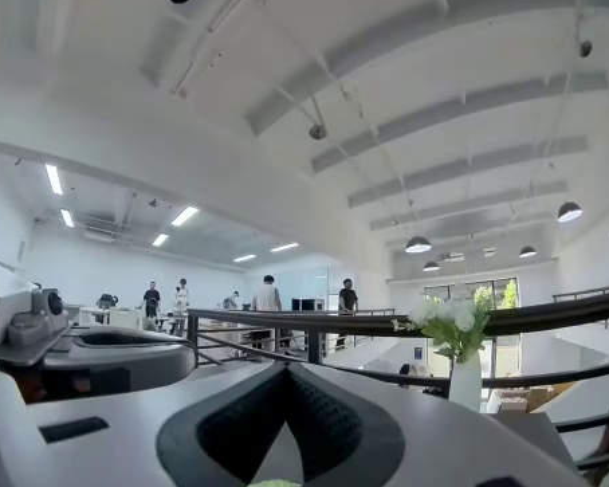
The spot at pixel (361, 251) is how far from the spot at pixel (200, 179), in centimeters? 440 cm
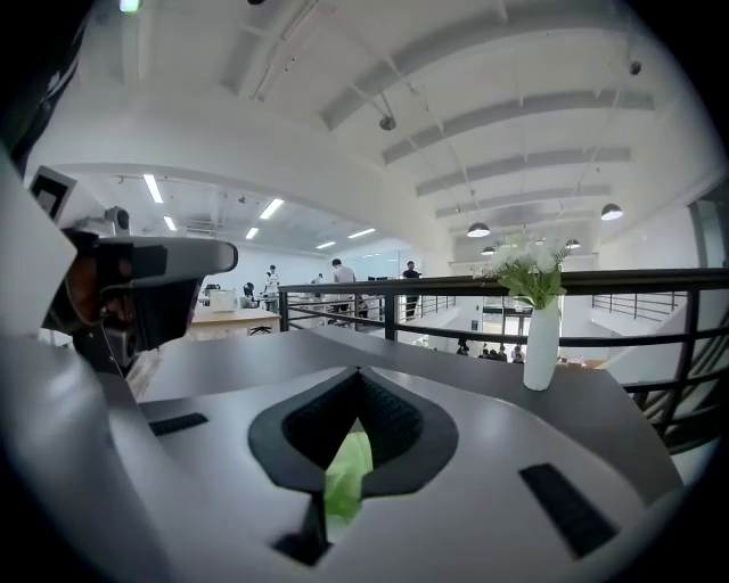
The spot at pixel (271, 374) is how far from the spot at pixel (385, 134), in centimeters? 368 cm
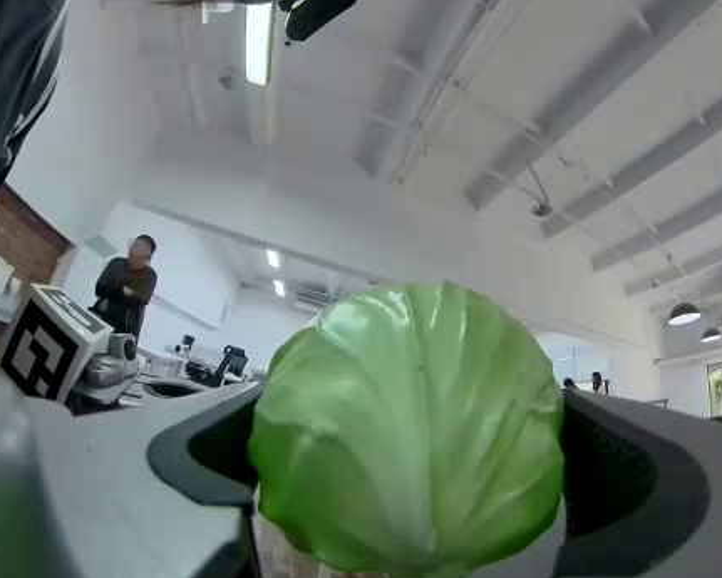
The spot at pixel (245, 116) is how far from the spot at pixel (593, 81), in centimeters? 355 cm
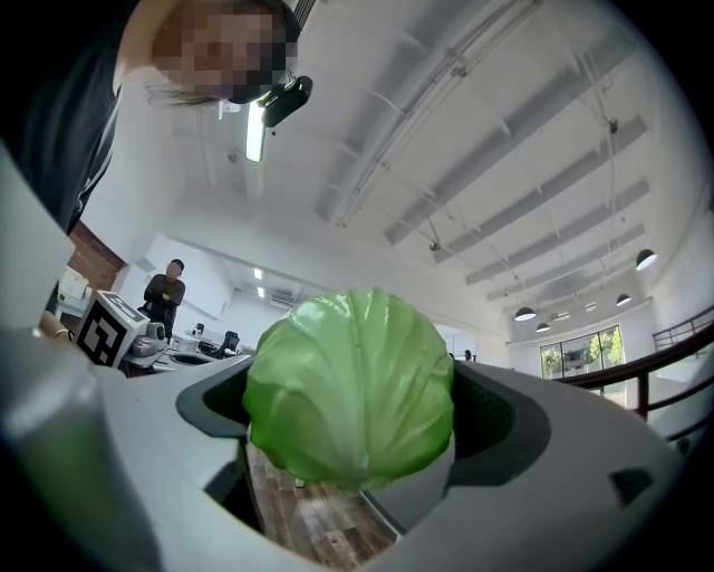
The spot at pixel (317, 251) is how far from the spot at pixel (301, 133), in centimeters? 177 cm
